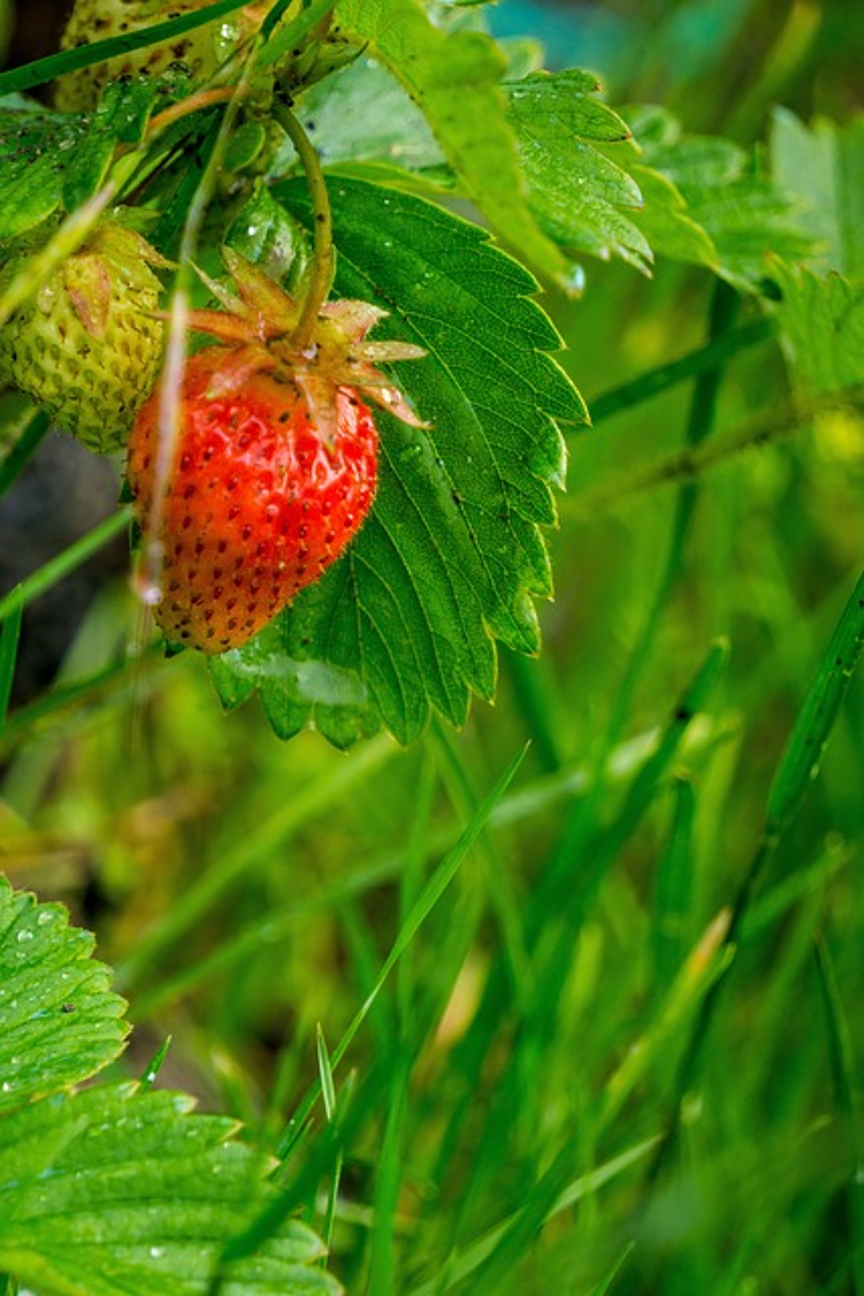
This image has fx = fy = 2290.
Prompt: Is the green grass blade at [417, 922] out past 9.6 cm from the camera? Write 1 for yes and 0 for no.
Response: 1

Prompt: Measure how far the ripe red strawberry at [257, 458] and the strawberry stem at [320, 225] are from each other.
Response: around 2.2 cm

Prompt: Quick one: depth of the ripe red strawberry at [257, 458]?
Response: around 21.4 cm

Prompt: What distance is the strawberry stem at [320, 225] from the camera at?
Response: around 21.1 cm

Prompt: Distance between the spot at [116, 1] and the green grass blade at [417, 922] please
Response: around 9.6 cm

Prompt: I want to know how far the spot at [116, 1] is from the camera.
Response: around 22.8 cm

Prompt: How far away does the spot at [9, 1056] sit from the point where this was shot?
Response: around 21.0 cm

